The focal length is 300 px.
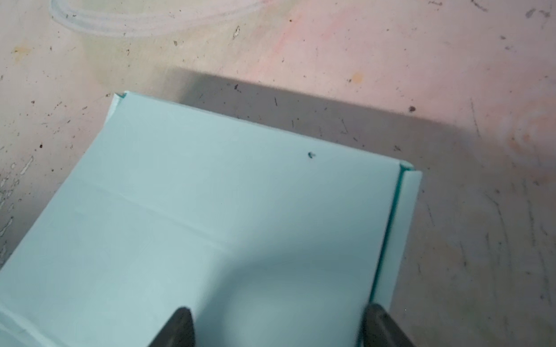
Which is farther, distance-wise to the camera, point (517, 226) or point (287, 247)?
point (517, 226)

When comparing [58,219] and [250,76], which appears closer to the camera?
[58,219]

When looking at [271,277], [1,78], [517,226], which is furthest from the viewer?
[1,78]

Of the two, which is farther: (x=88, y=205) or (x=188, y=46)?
(x=188, y=46)

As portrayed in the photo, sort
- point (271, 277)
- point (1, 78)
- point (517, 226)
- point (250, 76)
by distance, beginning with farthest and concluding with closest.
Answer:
point (1, 78)
point (250, 76)
point (517, 226)
point (271, 277)

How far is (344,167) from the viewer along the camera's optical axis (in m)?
0.12

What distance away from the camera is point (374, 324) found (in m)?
0.09

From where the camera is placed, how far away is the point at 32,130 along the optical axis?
0.24m

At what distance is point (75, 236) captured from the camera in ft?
0.43

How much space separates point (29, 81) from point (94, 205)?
0.20 m

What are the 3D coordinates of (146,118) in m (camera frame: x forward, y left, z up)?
(0.150, 0.066, 0.026)

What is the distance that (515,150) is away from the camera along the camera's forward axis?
5.40 inches

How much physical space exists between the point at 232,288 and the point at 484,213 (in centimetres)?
11.4

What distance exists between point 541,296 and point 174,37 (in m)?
0.24

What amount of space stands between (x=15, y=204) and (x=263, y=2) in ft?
0.78

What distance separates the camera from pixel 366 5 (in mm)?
168

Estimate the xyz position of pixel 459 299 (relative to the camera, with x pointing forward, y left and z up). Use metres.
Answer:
(0.137, -0.079, -0.051)

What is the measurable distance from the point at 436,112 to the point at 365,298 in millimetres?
97

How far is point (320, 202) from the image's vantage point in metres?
0.11

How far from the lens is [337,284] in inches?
4.04

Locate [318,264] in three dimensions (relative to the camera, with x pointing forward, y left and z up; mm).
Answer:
(106, -14, -29)

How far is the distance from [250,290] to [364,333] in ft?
0.12

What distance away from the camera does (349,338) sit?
0.10 m
